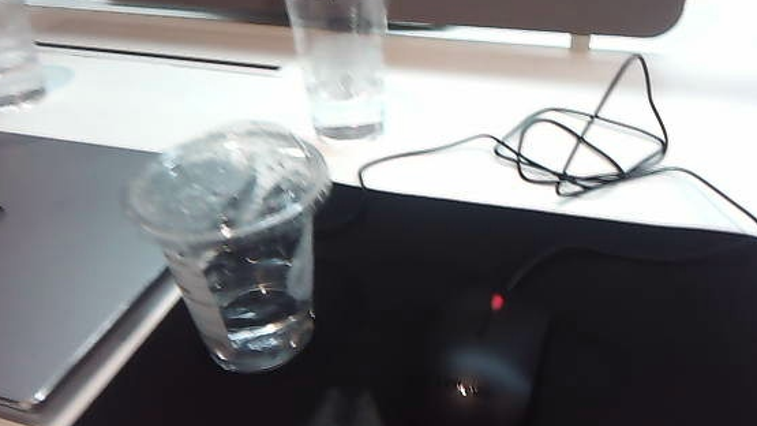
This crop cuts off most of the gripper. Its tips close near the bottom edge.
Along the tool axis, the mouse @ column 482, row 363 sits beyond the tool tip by 14.6 centimetres.
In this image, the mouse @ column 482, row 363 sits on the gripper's right.
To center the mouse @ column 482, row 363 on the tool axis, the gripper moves 4.0 centimetres to the right and 15.1 centimetres down.
